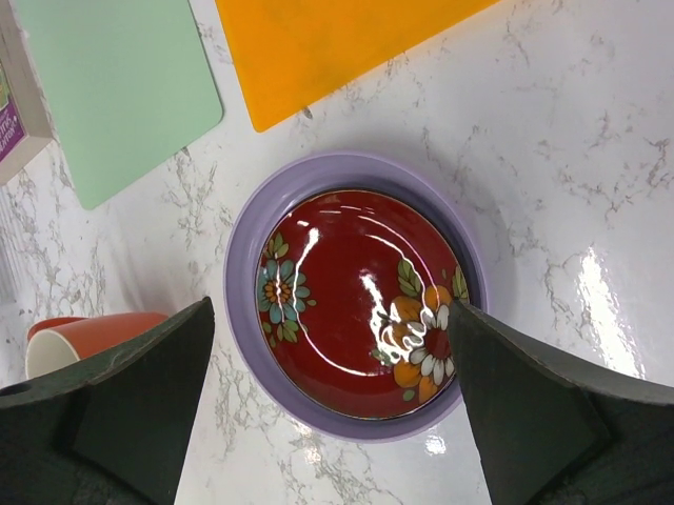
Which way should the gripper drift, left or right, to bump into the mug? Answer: left
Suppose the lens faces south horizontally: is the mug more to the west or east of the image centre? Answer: east
